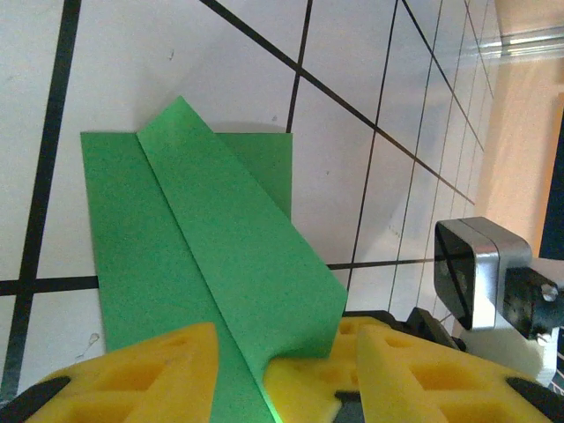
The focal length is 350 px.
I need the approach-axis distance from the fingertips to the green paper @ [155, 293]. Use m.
approx. 0.026 metres

